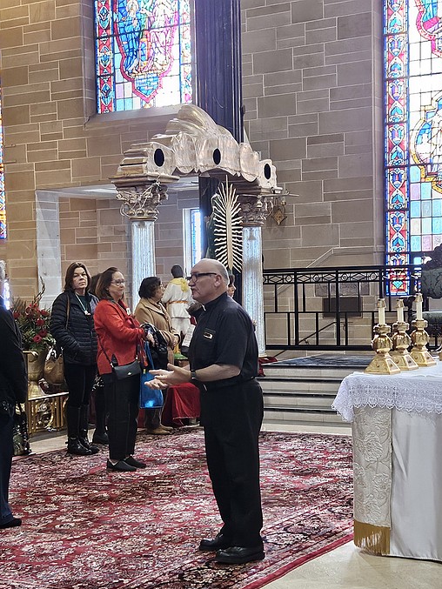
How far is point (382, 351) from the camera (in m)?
4.684
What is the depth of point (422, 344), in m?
4.992
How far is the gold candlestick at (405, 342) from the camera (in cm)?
480.1
